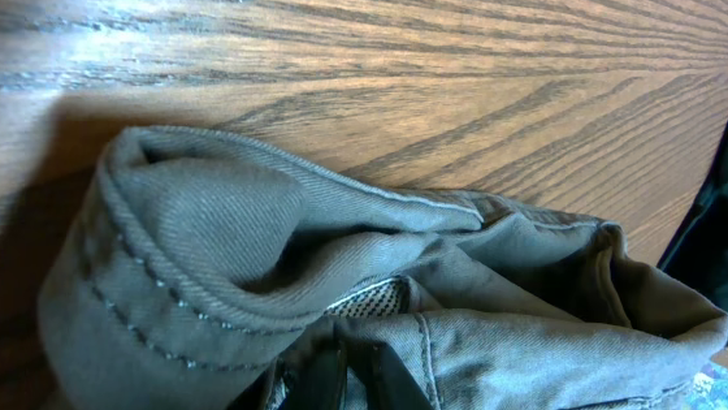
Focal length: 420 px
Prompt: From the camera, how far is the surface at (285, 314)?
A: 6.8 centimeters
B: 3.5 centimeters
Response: A

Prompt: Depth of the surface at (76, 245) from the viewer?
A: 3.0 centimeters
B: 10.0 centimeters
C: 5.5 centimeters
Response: C

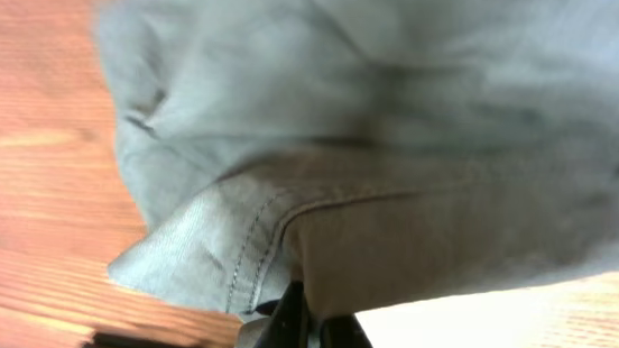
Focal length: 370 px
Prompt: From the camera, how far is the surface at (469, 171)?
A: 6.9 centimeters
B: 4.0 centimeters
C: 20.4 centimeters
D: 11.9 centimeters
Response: C

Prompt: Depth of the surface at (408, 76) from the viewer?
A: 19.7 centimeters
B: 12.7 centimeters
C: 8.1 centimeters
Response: A

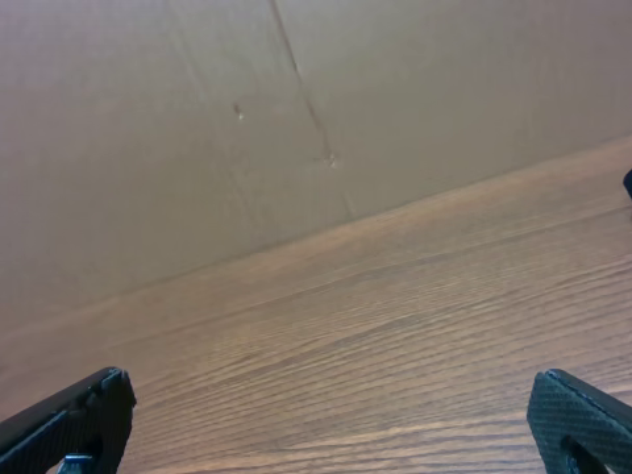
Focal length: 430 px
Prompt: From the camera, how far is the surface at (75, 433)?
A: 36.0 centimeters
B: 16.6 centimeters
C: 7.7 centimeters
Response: C

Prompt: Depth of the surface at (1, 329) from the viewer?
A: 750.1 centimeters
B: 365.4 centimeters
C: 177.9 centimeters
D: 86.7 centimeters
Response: D

